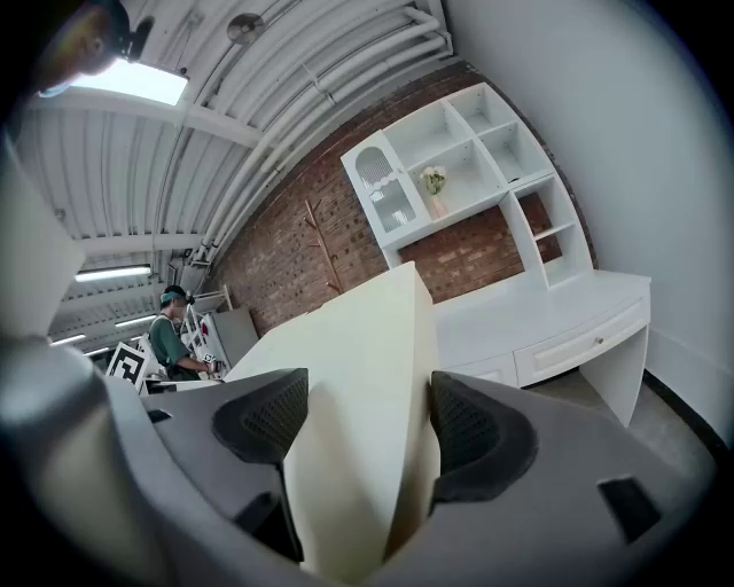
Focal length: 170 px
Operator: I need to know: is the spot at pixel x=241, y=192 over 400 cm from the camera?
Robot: no
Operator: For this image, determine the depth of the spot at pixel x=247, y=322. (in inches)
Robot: 81.4 in
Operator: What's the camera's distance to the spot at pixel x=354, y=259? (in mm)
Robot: 1373 mm
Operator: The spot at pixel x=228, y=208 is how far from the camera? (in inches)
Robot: 68.0 in
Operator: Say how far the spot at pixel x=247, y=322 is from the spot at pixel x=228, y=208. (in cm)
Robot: 152.4 cm
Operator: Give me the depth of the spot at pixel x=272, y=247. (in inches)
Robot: 70.6 in
